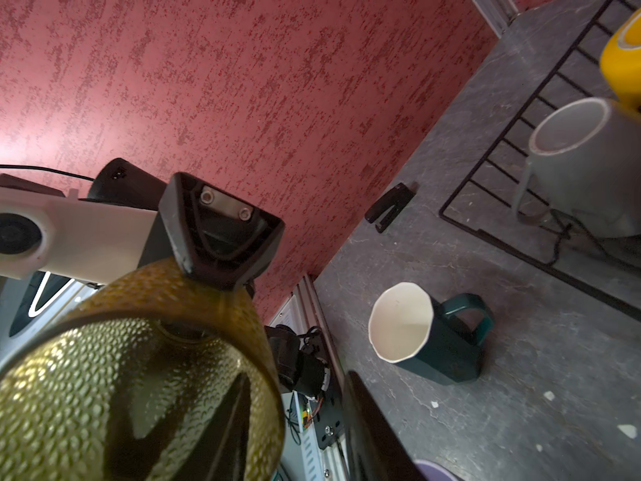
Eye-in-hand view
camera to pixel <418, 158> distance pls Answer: About 62.8 centimetres
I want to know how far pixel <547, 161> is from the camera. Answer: About 25.2 centimetres
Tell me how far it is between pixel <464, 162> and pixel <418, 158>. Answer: About 12.9 centimetres
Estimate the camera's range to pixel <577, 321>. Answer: About 29.2 centimetres
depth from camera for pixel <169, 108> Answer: About 54.9 centimetres
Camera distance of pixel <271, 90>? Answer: About 58.7 centimetres
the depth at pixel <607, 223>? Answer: About 26.3 centimetres
